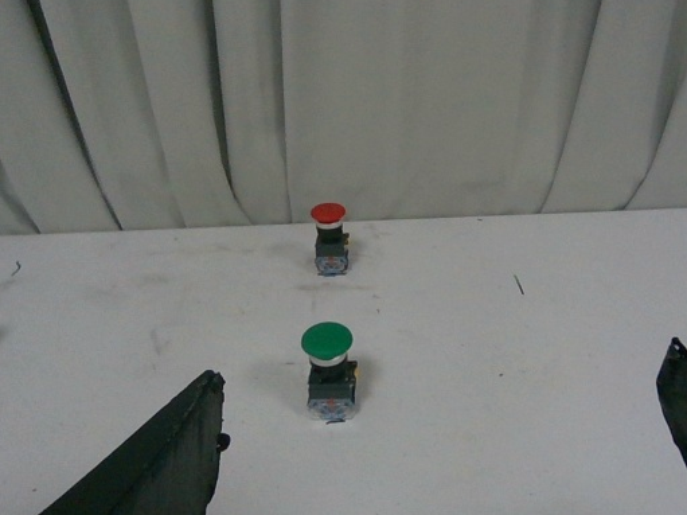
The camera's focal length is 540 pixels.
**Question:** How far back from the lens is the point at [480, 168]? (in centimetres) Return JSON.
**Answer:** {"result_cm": 66}

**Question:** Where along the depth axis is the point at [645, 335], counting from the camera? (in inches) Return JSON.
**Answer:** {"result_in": 19}

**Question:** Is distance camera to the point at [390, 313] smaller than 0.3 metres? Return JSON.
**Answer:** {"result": false}

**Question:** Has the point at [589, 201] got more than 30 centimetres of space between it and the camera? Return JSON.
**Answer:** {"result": true}

